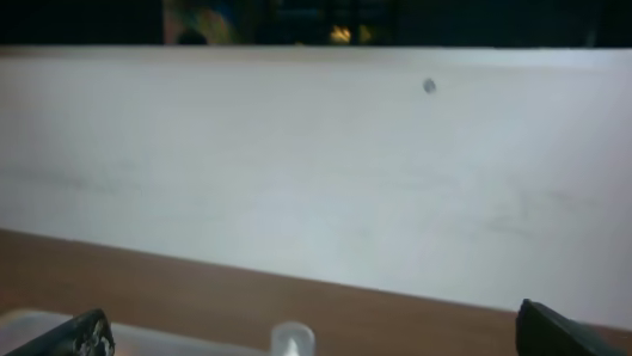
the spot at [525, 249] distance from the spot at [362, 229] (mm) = 244
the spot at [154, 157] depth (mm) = 705
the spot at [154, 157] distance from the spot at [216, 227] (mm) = 174
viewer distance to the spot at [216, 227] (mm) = 703
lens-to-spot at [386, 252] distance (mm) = 642
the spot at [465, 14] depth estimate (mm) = 620
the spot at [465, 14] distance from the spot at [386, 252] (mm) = 396
